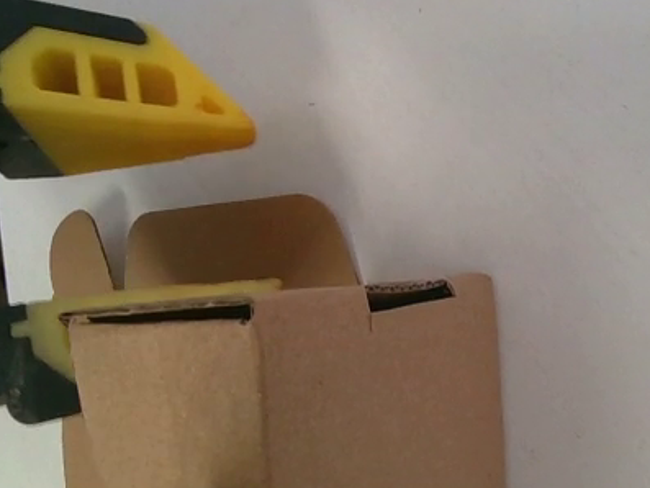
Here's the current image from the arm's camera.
How far is the point at (92, 190) from me, looking through this camera? No need to be exact. Write numbers in words.
=> Twenty-six centimetres
What's the z-distance of the point at (194, 87) from the camera? No need to be exact. Write numbers in words.
=> Sixteen centimetres
What is the direct line distance between the point at (194, 192) and the point at (36, 108)? No need to be exact. Write numbers in words.
=> Nine centimetres
Range to the point at (267, 257)? No need to be exact. Write numbers in words.
=> Twenty-one centimetres
What distance separates the point at (148, 20) from the camera? No need to be exact. Write numbers in words.
=> Twenty-five centimetres
what depth is the point at (36, 108) at
No need to be exact. Write numbers in words.
=> Fourteen centimetres
I want to know how far the point at (194, 192) is from the camera. No need to be exact. Write numbers in words.
=> Twenty-three centimetres
